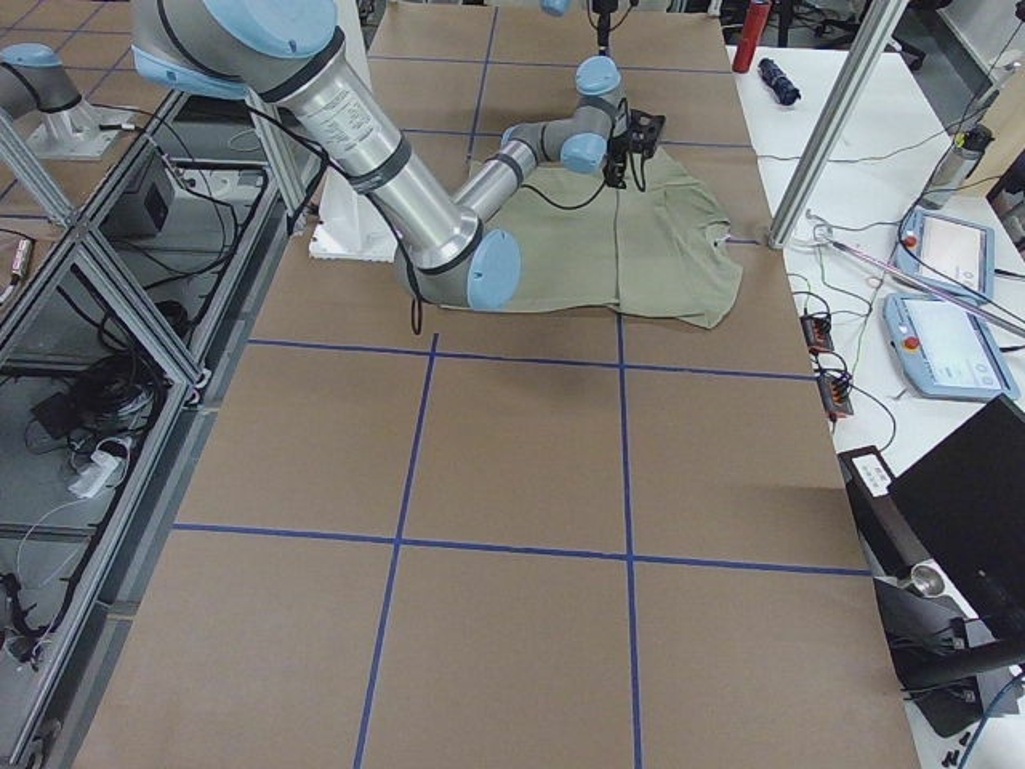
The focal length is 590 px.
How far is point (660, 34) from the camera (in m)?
2.063
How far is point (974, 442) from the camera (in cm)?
83.3
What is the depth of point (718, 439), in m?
1.141
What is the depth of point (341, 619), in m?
0.949
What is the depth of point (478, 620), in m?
0.951
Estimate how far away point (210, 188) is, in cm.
267.0
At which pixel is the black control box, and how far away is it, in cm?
(143, 205), 238.9 cm
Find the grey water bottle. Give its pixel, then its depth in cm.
(968, 148), 155.8 cm
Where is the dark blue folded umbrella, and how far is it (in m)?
(782, 87), 1.985 m
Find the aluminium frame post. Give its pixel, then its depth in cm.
(873, 36), 102.7 cm
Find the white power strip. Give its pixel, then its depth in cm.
(103, 465), 183.9 cm
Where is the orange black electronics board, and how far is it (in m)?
(817, 332), 1.374 m
